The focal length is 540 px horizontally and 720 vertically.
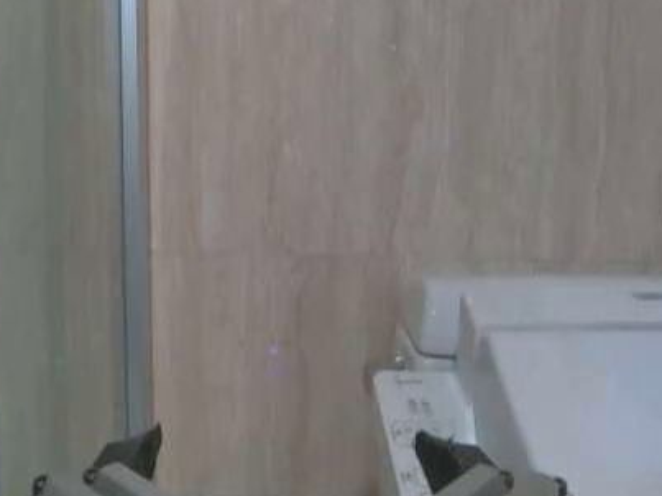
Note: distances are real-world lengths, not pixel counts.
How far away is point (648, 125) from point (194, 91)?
64.8 centimetres

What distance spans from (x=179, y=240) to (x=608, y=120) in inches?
24.78

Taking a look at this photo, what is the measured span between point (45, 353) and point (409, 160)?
1.712 feet

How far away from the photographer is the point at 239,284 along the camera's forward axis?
2.557ft

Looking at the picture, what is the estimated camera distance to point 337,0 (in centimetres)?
76.8

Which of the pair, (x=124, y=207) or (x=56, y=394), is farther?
(x=124, y=207)

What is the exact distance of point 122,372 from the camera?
74.4 centimetres

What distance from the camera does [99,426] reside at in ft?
2.290

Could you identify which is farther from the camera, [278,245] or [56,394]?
[278,245]

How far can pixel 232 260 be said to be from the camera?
0.776 meters

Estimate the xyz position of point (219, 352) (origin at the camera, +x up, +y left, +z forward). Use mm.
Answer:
(-118, 171, 782)

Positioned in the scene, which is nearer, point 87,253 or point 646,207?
point 87,253

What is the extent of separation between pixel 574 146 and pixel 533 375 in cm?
44.4

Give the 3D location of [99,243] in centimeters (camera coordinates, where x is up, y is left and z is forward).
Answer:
(0.5, 32.2, 70.2)

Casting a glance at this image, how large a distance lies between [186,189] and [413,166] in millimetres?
330

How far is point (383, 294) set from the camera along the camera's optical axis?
801 millimetres

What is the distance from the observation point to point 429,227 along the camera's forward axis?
79.8 cm

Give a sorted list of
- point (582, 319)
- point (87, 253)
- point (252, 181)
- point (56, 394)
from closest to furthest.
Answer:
point (582, 319)
point (56, 394)
point (87, 253)
point (252, 181)

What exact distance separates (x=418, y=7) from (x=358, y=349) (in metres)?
0.377

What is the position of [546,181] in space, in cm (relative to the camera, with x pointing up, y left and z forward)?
(7.1, -30.3, 80.6)

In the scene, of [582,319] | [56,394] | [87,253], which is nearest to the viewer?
[582,319]

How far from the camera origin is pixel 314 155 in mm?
776

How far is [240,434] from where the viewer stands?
0.793m
